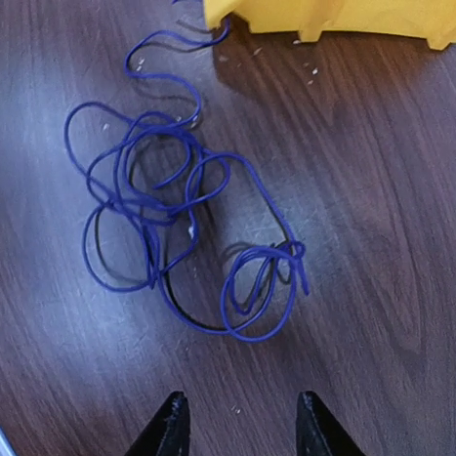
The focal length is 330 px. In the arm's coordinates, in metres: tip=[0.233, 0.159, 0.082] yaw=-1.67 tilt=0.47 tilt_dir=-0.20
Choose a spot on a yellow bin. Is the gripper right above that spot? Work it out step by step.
Yellow bin: at (443, 21)
Spot straight below the gripper: (235, 344)
Gap right in the image ≈ 0.124 m
Gap up in the image ≈ 0.176 m
Image right, in the arm's axes = (cos(yaw), sin(yaw)) = (cos(-1.67), sin(-1.67)) = (-0.099, -0.995)
Image up, in the arm's axes = (-sin(yaw), cos(yaw)) = (0.995, -0.099)
Move = gap right * image right + gap up * image up = 0.124 * (-0.099, -0.995) + 0.176 * (0.995, -0.099) = (0.163, -0.141) m
Target = tip + move = (0.233, 0.159) + (0.163, -0.141) = (0.396, 0.018) m
Length of the move = sqrt(0.163^2 + (-0.141)^2) = 0.216 m
Lined up (within 0.02 m)? 0.216 >= 0.02, so no
